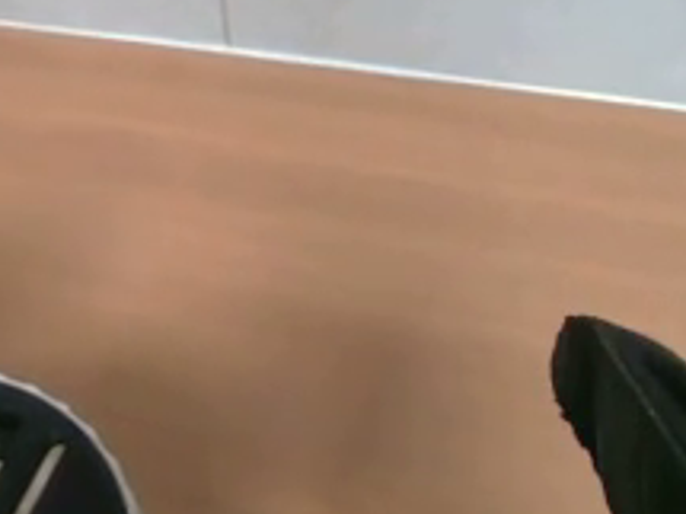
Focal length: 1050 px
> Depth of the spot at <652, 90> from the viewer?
677 millimeters
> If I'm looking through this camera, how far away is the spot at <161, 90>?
738 millimeters
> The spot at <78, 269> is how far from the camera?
652 millimeters
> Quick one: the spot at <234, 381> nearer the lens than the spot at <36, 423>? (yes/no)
no
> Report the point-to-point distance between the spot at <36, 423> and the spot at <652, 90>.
477 millimeters
